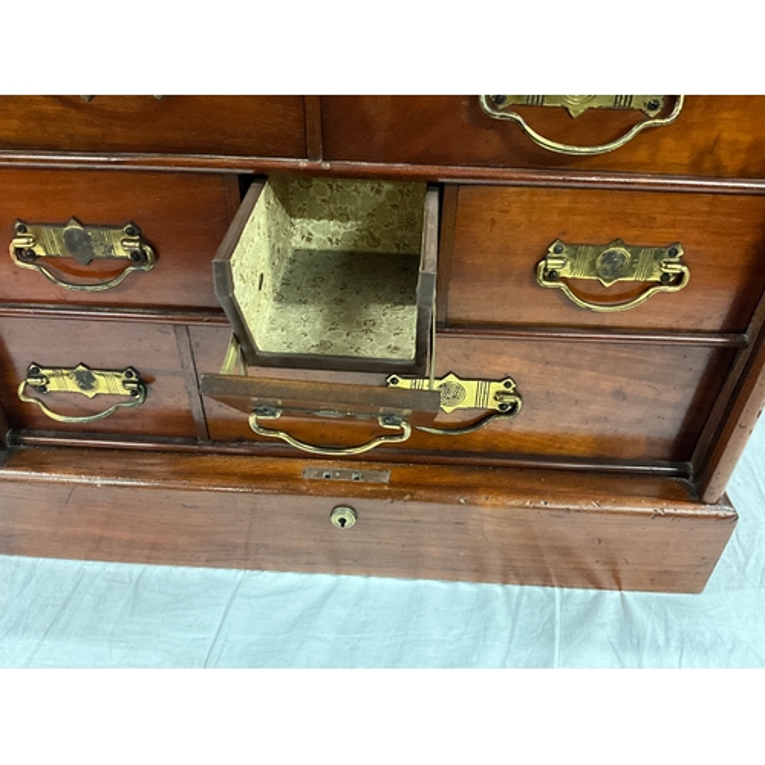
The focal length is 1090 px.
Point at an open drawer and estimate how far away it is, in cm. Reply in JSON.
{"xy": [335, 319], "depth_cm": 61.6}
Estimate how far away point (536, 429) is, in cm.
64.8
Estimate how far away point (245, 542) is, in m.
0.690
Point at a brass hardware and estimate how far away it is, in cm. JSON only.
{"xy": [579, 109], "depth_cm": 51.5}
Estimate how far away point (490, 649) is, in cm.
65.8
